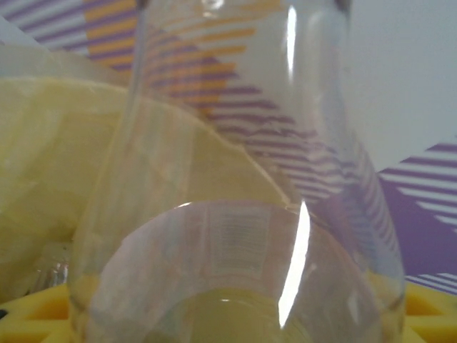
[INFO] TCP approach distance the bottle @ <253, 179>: 8.1 centimeters
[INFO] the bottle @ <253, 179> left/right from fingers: Right 1.5 centimeters
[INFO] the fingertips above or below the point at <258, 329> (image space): Above
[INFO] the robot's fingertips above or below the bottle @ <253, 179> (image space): Below
